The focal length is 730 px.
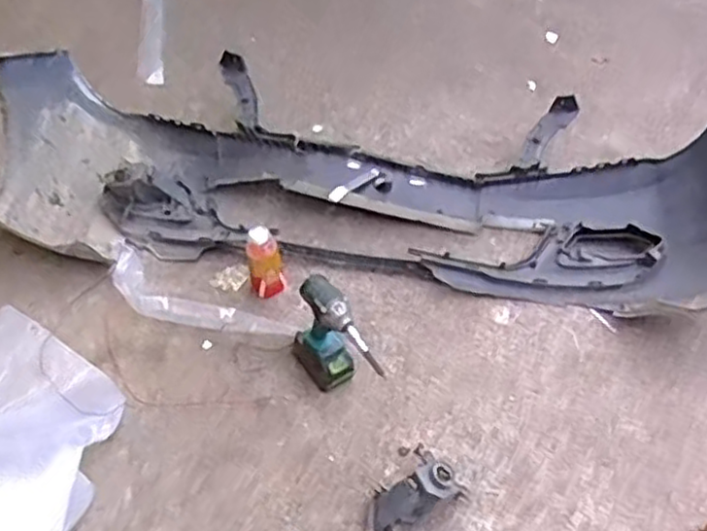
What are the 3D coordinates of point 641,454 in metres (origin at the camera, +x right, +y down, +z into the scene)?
(0.599, 0.393, 1.479)

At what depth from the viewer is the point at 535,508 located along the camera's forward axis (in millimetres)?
1410

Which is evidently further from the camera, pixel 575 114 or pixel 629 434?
pixel 575 114

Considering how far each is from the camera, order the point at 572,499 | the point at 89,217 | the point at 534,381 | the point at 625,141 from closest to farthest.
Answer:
the point at 572,499 → the point at 534,381 → the point at 89,217 → the point at 625,141

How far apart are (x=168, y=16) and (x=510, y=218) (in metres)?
1.223

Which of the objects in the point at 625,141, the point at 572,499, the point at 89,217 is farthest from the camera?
the point at 625,141

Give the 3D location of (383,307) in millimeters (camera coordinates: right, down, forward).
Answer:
(70, 99, 1694)

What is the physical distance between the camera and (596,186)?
6.089 feet

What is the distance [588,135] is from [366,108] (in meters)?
0.656

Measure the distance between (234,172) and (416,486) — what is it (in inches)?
38.00

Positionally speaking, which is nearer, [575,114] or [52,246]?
[52,246]

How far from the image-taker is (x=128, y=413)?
1511mm

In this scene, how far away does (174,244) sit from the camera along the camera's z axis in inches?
70.42

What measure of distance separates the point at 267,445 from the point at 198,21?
1372mm

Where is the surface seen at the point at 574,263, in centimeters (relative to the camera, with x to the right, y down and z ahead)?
(54.0, -0.6, 174.7)

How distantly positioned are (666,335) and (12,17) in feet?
7.196

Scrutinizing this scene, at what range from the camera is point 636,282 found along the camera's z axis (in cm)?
168.8

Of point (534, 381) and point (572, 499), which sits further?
point (534, 381)

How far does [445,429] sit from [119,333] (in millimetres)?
749

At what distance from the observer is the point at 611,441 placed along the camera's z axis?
1491mm

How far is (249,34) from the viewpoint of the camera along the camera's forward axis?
227.6 centimetres

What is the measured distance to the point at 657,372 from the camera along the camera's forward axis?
158.5 centimetres

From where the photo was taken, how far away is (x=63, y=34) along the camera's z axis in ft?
7.838
